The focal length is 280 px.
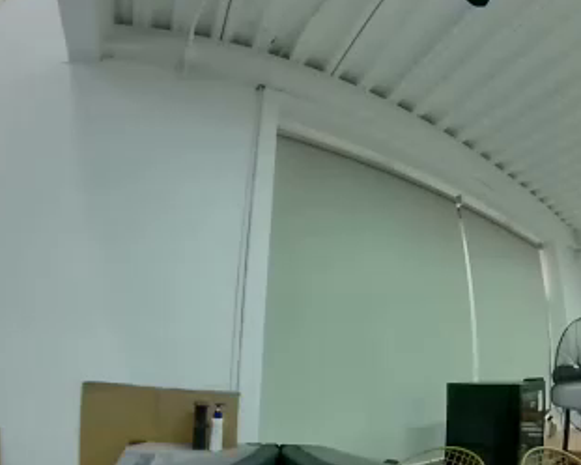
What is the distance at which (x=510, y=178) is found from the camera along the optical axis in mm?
2532

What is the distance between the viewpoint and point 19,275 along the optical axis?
2.736ft

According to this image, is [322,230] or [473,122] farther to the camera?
[473,122]

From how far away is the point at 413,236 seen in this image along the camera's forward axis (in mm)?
1970

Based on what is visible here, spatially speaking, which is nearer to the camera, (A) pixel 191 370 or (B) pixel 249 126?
(A) pixel 191 370

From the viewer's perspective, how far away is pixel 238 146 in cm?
146.4

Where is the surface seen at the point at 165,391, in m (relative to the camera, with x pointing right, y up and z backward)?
(-0.471, -0.573, -0.872)

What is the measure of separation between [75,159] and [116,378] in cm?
97.2

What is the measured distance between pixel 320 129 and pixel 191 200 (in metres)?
1.049

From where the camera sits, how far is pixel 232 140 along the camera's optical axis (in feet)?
4.800

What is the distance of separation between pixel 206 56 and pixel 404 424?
8.050 feet

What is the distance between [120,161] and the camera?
118.4cm

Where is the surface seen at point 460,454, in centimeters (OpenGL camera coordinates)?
(83.7, -98.7, -94.8)

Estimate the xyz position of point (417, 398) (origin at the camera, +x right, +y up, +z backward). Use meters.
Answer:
(0.830, -1.007, -1.492)

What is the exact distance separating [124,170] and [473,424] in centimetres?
200.8

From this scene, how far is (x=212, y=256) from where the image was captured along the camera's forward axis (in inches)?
46.52

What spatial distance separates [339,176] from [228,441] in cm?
163.3

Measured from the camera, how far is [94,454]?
66.5 cm

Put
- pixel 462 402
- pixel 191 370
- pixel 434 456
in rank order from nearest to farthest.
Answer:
pixel 191 370 < pixel 462 402 < pixel 434 456

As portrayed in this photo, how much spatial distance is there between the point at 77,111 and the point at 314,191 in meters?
1.347

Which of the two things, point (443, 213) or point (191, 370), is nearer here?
point (191, 370)

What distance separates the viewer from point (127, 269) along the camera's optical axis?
1.021 meters

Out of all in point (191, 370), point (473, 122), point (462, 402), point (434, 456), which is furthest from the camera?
point (473, 122)
